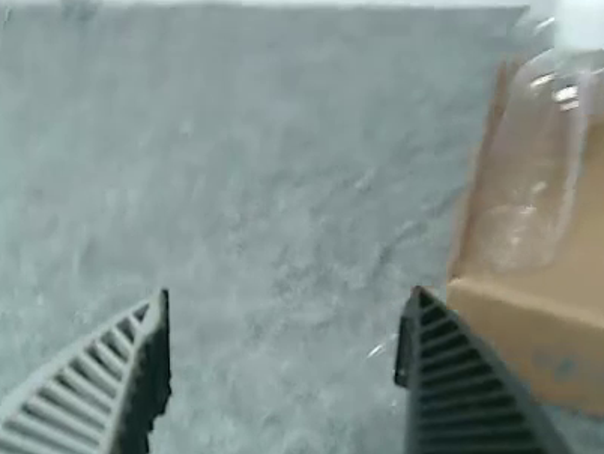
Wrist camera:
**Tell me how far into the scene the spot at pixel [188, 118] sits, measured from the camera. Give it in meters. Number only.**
0.381

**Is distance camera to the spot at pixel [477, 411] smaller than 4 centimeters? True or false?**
False

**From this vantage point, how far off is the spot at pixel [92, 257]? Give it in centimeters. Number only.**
32.0

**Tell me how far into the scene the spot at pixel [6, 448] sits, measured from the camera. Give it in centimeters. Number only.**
8.6

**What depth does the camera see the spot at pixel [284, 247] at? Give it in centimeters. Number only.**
32.1

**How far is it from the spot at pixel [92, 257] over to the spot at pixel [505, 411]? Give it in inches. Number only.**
10.2

